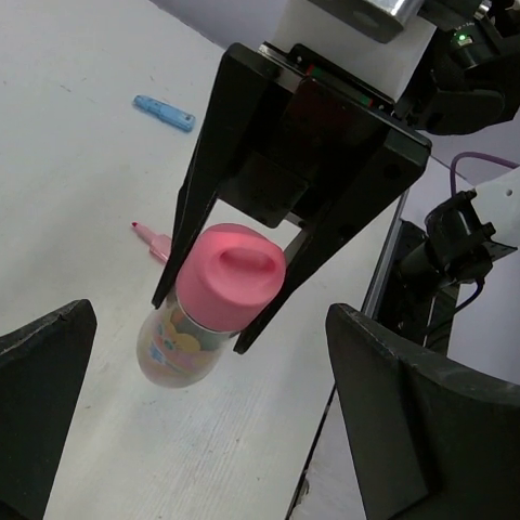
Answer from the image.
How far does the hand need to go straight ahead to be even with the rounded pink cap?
2.5 cm.
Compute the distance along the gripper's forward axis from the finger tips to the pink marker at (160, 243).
23.0 cm.
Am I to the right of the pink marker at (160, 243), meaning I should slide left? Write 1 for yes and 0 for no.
1
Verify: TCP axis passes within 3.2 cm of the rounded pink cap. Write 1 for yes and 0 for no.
1
